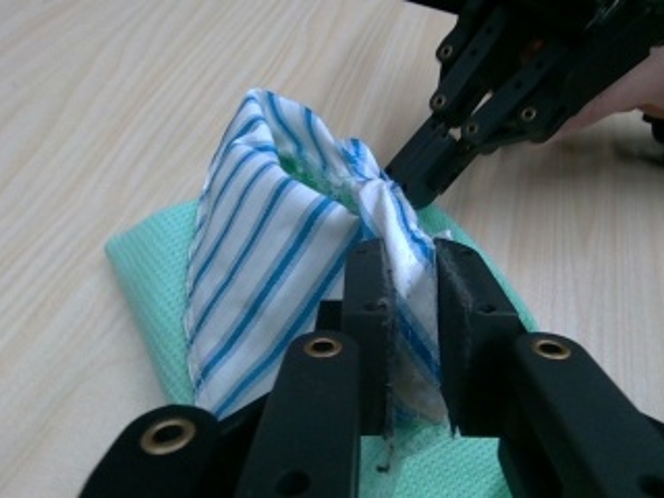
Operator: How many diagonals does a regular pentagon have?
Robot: Five diagonals
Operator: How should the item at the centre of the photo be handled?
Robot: It should be gripped gently by its edge and moved slowly, so that the soft fabric is not torn and anything inside does not spill.
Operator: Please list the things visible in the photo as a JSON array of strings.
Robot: ["white and blue striped cloth item", "green textured cloth", "black gripper in the foreground", "black gripper in the upper right", "part of a hand", "light wood-grain surface"]
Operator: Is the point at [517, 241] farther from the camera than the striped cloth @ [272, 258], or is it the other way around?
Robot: the point at [517, 241]
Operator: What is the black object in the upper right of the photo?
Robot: It is a second robotic gripper or arm with jointed black parts.
